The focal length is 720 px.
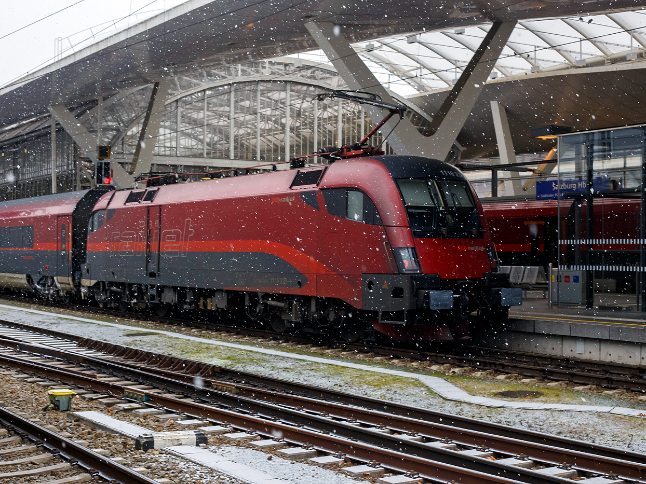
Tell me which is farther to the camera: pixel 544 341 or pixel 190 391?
pixel 544 341

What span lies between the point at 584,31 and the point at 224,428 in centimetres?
3091

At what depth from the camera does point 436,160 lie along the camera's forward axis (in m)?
14.0

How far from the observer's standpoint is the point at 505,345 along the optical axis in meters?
14.7

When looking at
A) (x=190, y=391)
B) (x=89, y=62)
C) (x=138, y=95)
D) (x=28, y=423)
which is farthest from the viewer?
(x=138, y=95)

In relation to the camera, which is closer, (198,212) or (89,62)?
(198,212)

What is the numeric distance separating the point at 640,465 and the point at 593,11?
17.7m

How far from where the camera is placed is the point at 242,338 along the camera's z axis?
16443 mm

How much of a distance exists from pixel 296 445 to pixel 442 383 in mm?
3946

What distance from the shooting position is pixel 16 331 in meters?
17.6

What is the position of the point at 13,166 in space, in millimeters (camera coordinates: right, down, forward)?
(-23758, -5775, 55604)

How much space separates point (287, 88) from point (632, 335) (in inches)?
1541

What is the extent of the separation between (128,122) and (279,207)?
3181 cm

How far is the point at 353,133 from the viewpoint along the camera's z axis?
164ft

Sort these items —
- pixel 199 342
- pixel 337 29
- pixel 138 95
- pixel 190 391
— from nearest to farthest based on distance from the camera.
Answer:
pixel 190 391 → pixel 199 342 → pixel 337 29 → pixel 138 95

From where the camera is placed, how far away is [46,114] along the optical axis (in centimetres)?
4327

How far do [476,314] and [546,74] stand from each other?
24564 millimetres

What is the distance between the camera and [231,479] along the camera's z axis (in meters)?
6.27

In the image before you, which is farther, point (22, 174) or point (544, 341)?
point (22, 174)

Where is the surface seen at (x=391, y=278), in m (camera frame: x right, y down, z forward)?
(1.18, 0.64, 12.45)

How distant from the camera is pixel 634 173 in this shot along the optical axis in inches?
615

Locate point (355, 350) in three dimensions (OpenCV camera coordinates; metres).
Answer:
(0.64, 2.13, 14.06)

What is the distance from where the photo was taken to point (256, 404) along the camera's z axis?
9103 millimetres
